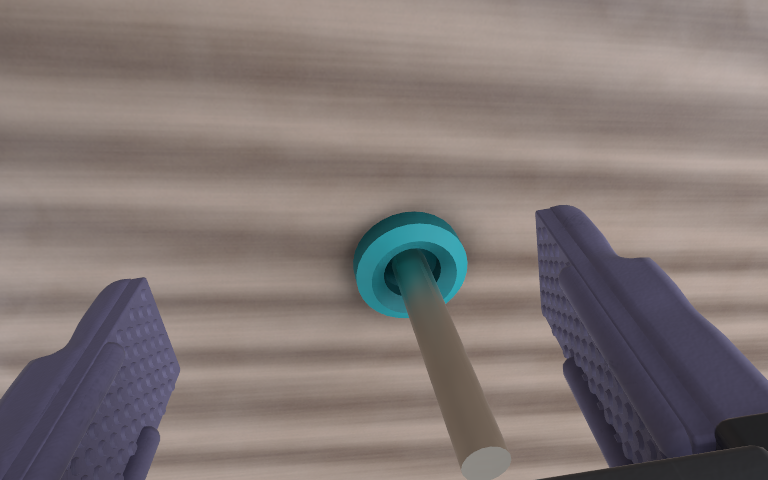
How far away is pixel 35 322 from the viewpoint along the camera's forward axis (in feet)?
1.228

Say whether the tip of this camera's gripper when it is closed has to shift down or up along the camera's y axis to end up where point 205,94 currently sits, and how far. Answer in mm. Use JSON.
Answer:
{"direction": "up", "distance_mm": 88}

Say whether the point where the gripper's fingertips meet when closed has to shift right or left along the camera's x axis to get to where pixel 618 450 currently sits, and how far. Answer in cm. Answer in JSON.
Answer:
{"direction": "right", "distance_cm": 4.8}

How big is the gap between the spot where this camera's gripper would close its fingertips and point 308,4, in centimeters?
20.5

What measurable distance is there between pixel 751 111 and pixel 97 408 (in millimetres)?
407

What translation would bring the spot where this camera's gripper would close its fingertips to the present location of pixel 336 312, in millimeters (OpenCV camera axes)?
(-23, 35, 258)

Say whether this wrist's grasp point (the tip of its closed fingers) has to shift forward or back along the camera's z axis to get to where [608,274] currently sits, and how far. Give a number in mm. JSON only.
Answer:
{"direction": "back", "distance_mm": 39}

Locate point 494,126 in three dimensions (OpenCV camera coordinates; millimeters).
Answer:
(64, -65, 361)

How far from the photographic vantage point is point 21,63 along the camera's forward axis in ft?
0.984

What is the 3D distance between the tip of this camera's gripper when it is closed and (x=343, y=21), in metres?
0.205

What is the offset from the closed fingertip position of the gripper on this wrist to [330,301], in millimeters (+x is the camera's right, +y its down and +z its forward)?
(-26, 27, 252)

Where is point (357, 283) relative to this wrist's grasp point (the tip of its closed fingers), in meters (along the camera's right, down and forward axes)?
(-0.008, 0.014, 0.230)

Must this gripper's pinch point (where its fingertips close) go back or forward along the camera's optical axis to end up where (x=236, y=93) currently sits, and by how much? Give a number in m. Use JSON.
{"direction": "forward", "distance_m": 0.173}

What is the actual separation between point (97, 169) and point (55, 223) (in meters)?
0.042

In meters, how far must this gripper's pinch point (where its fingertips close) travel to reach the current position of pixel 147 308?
0.047

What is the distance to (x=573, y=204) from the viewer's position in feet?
1.310

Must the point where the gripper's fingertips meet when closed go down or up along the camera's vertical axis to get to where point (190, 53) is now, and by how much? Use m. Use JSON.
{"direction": "up", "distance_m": 0.106}

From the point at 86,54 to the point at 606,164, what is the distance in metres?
0.297

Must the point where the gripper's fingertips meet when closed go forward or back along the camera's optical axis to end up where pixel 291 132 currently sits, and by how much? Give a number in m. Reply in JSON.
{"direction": "forward", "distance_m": 0.189}

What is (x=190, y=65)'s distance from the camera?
0.314m
